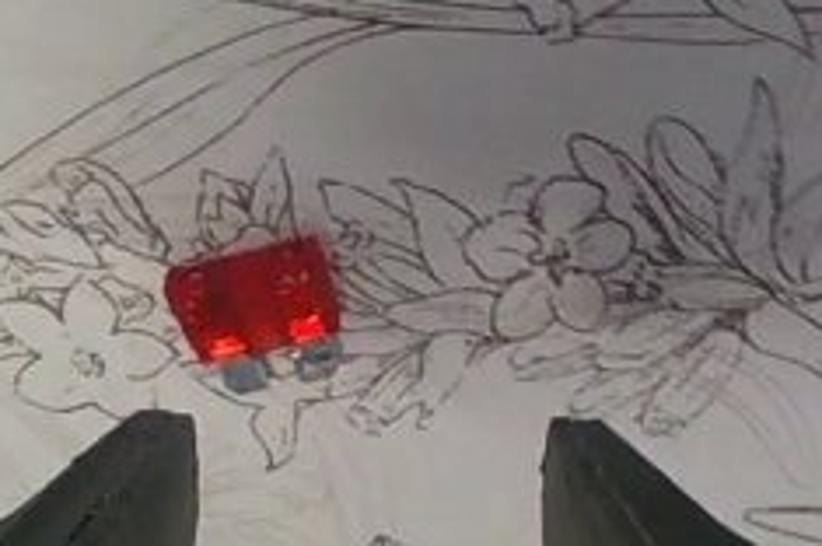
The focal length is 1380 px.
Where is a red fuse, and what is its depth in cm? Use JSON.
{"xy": [257, 306], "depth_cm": 16.0}
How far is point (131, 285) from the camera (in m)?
0.161
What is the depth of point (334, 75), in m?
0.148
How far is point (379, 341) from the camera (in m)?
0.166
